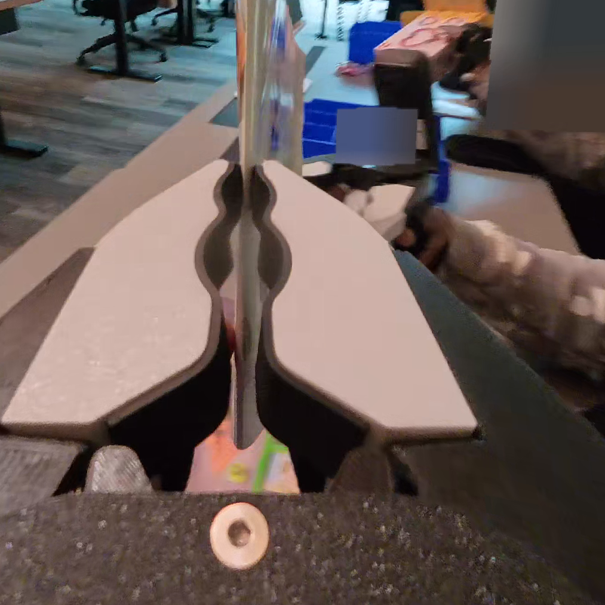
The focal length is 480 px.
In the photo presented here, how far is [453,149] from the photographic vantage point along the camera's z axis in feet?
3.142

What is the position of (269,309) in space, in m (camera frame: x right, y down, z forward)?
(-0.006, 0.000, 0.083)

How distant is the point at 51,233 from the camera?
0.637 meters

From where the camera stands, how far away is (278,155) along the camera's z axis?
160 millimetres

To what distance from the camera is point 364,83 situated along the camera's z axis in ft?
4.205

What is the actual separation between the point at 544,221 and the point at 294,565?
0.863m

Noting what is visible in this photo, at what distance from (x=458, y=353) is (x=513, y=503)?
0.071 feet

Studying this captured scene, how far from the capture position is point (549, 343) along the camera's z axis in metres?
0.494

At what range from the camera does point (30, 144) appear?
7.101 feet

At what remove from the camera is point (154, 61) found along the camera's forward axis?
3.380 metres

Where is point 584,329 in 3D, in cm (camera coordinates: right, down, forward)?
(24.6, 1.4, 47.4)

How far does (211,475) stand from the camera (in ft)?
1.110

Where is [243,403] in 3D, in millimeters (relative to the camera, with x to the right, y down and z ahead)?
(-21, 31, 170)

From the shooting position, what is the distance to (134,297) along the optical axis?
3.21 inches
